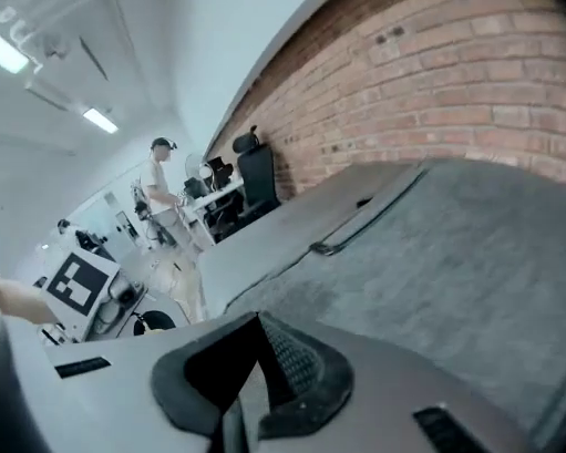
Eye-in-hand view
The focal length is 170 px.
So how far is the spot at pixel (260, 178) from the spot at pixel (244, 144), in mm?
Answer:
roughly 314 mm
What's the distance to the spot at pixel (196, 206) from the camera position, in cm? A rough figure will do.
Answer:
roughly 164 cm
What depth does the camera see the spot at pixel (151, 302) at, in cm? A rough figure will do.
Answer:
roughly 15 cm
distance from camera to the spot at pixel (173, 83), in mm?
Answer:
roughly 1917 mm
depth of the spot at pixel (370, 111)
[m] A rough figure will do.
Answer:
roughly 0.57 m
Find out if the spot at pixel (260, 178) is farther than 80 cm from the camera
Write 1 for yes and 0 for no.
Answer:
1
